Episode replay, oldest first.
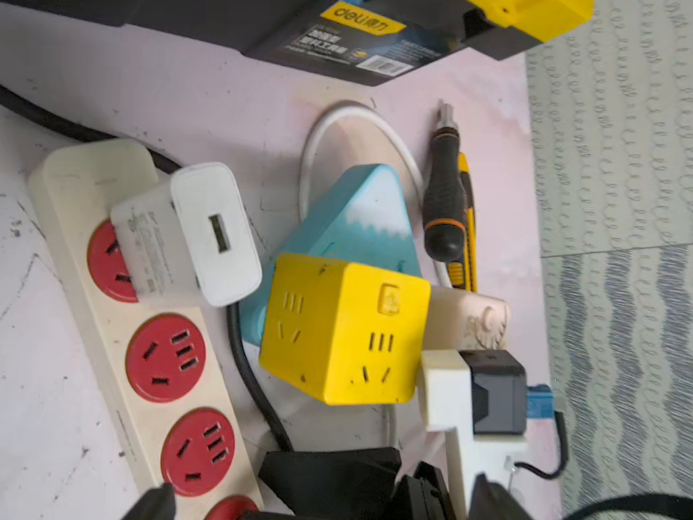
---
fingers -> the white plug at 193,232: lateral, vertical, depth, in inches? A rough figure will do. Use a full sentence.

Relative to the gripper's fingertips, the white plug at 193,232 is positioned 2 in left, 1 in up and 3 in forward.

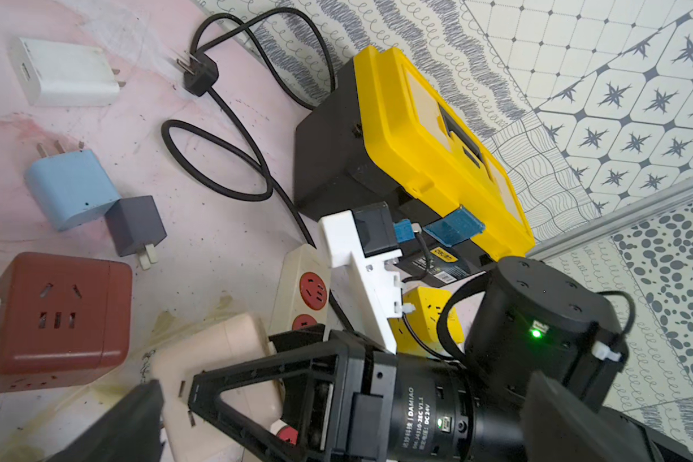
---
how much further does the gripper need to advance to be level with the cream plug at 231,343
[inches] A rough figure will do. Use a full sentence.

Along the tool axis, the cream plug at 231,343 sits beyond the tool tip by 4 in.

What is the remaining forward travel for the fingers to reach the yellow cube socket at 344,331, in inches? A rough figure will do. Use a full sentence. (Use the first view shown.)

The remaining forward travel before the fingers are even with the yellow cube socket at 344,331 is 4 in.

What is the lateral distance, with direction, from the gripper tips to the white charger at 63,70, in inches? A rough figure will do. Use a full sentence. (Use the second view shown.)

The horizontal offset in the image from the tool tip to the white charger at 63,70 is 9 in left.

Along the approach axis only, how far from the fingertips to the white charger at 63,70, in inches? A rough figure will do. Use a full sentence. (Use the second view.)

Only counting the approach direction, the white charger at 63,70 is forward of the fingertip plane by 9 in.

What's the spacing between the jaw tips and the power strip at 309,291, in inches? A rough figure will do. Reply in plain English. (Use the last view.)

Straight-line range from the fingertips to the power strip at 309,291: 11 in.

